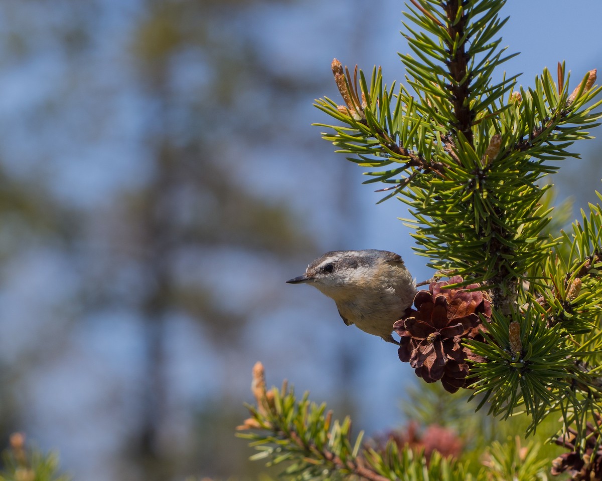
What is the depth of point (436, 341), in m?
4.069
